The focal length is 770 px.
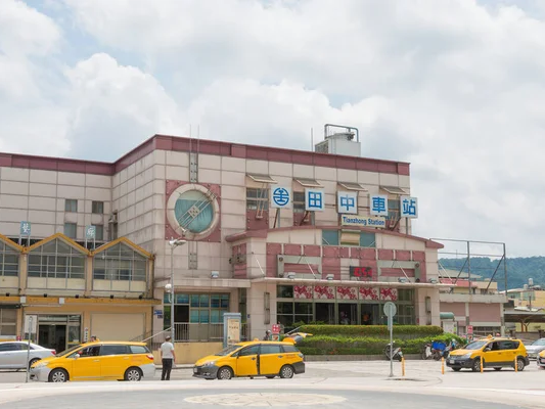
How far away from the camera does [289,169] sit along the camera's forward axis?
60876mm

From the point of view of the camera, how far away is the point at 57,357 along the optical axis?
1166 inches

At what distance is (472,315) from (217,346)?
1466 inches

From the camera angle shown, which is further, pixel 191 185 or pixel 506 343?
pixel 191 185

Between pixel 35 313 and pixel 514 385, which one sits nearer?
pixel 514 385

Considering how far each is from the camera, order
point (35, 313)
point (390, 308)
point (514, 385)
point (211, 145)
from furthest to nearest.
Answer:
point (211, 145), point (35, 313), point (390, 308), point (514, 385)

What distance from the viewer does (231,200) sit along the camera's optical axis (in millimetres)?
57717

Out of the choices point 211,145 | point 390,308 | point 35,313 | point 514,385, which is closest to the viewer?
point 514,385

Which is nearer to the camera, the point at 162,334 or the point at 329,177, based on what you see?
the point at 162,334

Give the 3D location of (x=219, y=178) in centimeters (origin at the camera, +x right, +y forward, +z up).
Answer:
(-398, 5753, 195)

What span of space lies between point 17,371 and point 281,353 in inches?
560

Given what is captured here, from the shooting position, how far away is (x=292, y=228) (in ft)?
181

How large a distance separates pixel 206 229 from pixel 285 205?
20.2 ft

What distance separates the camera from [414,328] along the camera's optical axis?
5416 cm

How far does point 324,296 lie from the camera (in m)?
55.7

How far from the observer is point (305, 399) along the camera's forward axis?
68.2ft

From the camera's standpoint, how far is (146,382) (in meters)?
28.7

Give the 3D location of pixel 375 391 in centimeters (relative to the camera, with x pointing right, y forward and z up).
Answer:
(334, 2483, -604)

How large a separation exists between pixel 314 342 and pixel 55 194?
25.6 m

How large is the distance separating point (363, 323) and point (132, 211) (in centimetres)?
1952

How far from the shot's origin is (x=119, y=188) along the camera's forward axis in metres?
62.4

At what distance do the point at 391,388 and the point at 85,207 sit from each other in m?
42.0

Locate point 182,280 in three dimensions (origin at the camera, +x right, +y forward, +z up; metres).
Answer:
(-6.08, 51.84, -5.14)
